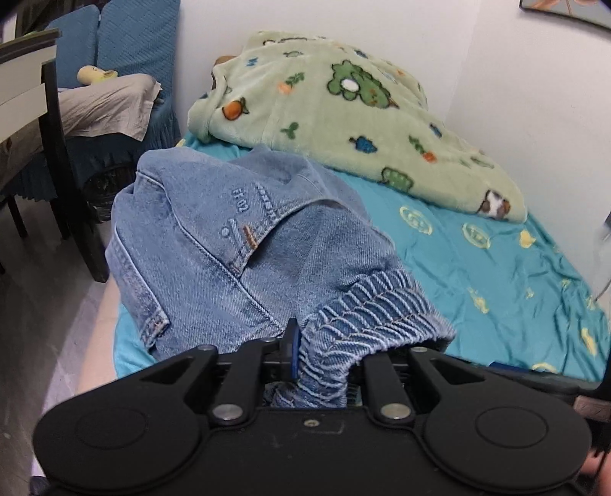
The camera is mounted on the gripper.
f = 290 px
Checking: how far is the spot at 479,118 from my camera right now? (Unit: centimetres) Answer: Around 91.9 cm
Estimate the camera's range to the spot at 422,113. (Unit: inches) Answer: Around 26.4 in
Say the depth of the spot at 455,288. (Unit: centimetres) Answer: Around 37.7 cm
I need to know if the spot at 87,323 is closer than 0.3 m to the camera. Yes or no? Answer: No
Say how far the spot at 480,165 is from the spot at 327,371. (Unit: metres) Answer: Around 0.776 m
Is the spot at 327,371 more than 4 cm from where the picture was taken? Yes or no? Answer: Yes
